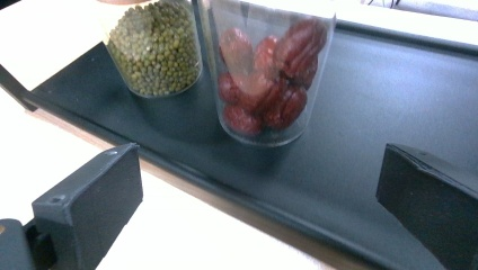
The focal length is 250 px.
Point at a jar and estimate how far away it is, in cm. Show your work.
Location: (151, 42)
Opposite edges: (108, 52), (197, 36)
Span in pixels = sqrt((197 - 108)**2 + (52 - 36)**2) = 90 px
Real span ~ 6.2 cm
Depth = focal length * real span / span in pixels = 250 * 6.2 / 90 = 17.2 cm
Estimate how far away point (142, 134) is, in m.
0.167
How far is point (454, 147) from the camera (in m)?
0.146
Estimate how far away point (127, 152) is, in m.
0.078
